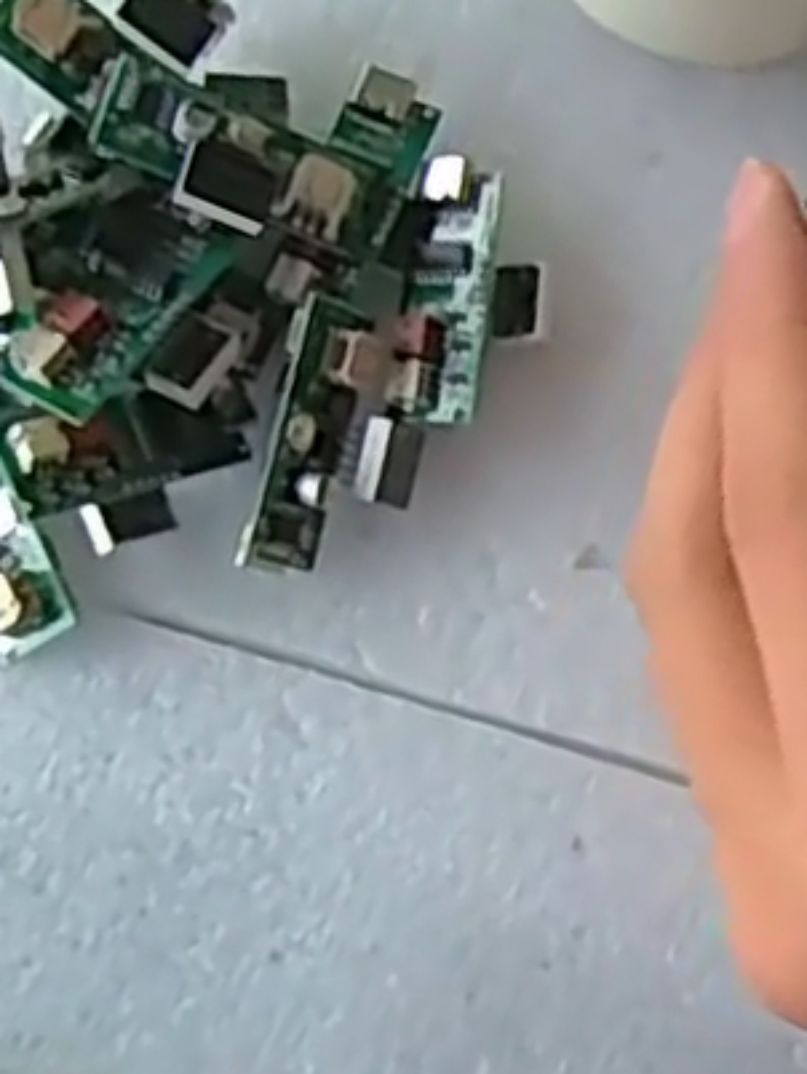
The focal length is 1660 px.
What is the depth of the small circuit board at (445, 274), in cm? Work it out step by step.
Edges: (457, 155), (436, 428)
Real span ≈ 4.1 cm
Span in pixels = √((457 − 436)² + (428 − 155)²) = 274 px
Depth = focal length × real span / span in pixels = 1660 × 4.1 / 274 = 24.8 cm
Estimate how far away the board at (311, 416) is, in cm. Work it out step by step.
Edges: (347, 305), (281, 574)
Real span ≈ 4.0 cm
Span in pixels = √((347 − 281)² + (574 − 305)²) = 277 px
Depth = focal length × real span / span in pixels = 1660 × 4.0 / 277 = 24.0 cm
